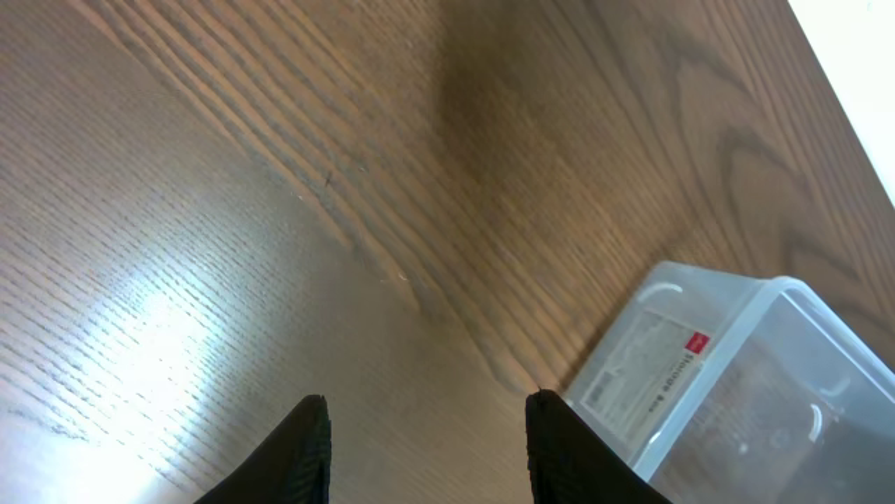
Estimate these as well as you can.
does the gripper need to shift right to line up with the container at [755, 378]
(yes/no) Yes.
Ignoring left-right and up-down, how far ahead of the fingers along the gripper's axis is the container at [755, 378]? 23.8cm.
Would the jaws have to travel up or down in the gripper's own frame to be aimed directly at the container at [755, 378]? Down.
